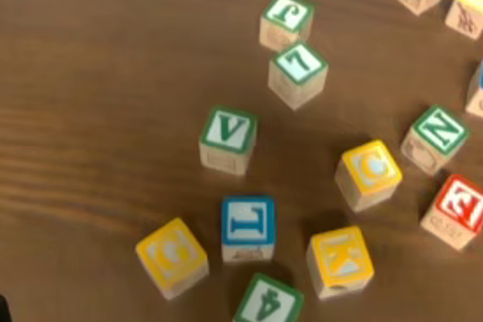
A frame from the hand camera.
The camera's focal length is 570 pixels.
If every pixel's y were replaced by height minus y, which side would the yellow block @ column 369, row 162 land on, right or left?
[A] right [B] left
A
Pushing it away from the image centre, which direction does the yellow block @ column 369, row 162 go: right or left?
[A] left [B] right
B
